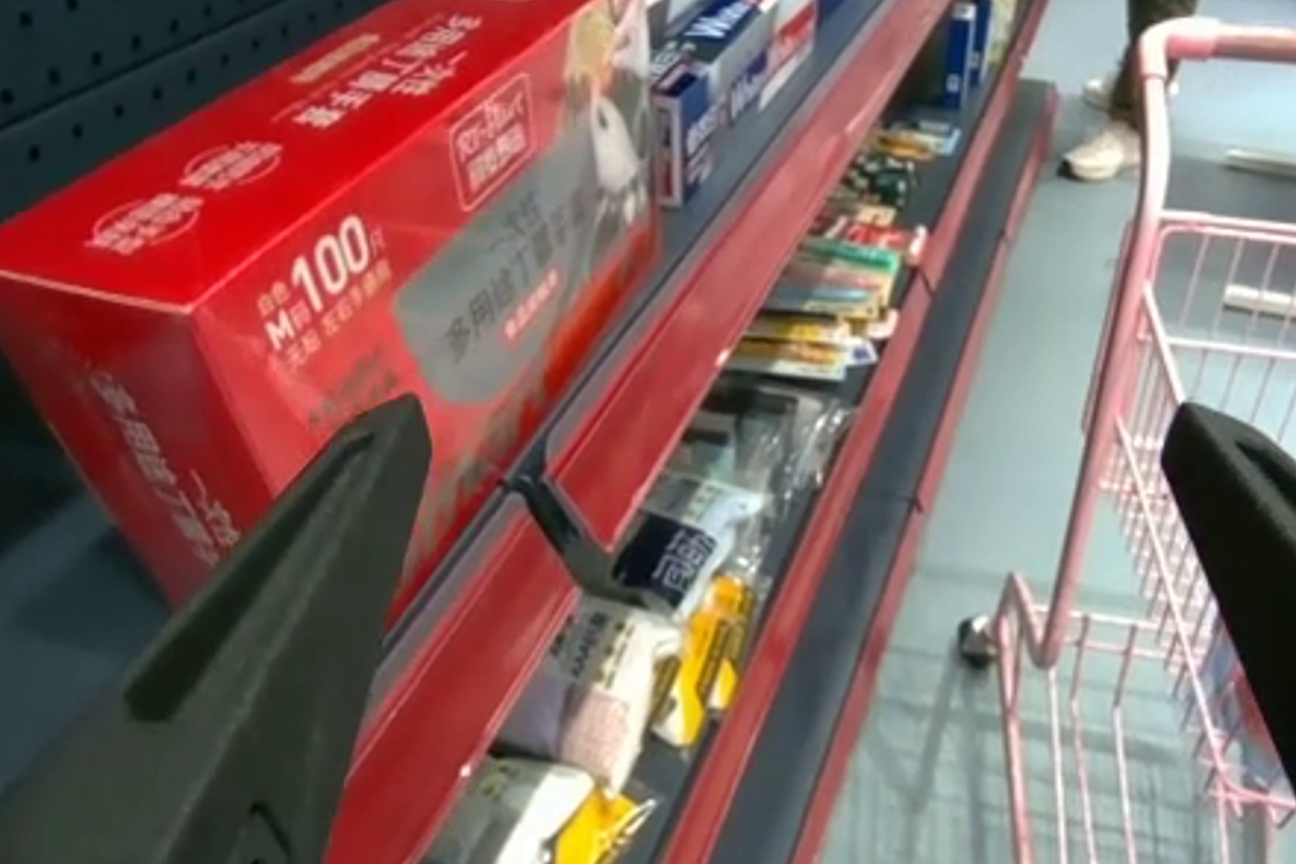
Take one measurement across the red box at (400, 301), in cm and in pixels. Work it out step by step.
Real span ≈ 12.8 cm
Endpoints: (269, 72), (497, 469)
Span in the image = √((497 − 269)² + (469 − 72)²) = 458 px
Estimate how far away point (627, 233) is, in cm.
37.3
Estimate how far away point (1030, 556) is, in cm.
145.8
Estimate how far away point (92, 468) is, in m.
0.24
